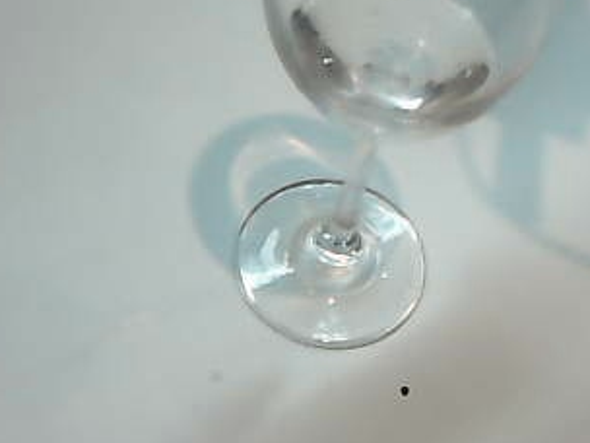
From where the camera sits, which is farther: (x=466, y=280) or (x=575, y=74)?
(x=575, y=74)

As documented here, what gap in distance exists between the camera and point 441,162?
37.8cm

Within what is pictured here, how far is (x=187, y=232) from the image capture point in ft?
1.134

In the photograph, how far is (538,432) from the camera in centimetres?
31.6

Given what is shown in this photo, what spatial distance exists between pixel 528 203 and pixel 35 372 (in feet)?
0.665

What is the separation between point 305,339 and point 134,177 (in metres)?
0.094

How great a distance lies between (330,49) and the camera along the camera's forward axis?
0.682ft

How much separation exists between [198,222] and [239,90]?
0.069m

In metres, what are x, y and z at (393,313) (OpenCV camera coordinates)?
(0.037, 0.035, 0.333)

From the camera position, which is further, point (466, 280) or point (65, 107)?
point (65, 107)

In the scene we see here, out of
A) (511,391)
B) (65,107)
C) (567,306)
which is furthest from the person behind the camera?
(65,107)

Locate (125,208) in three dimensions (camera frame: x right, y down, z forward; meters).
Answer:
(-0.064, -0.005, 0.349)

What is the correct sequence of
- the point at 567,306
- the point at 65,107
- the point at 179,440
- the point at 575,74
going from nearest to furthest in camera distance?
the point at 179,440, the point at 567,306, the point at 65,107, the point at 575,74

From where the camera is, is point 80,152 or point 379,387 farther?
point 80,152

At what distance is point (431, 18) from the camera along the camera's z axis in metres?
0.191

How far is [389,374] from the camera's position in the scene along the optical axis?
1.059 ft

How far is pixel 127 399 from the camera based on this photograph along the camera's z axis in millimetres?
309

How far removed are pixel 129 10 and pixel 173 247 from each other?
124 mm

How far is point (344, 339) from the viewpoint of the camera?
326 millimetres

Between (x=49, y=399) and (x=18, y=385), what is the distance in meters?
0.011

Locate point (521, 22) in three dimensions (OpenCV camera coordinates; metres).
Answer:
(0.053, -0.047, 0.200)

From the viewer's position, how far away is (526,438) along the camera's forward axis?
315 millimetres

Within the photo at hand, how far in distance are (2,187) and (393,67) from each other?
194 mm
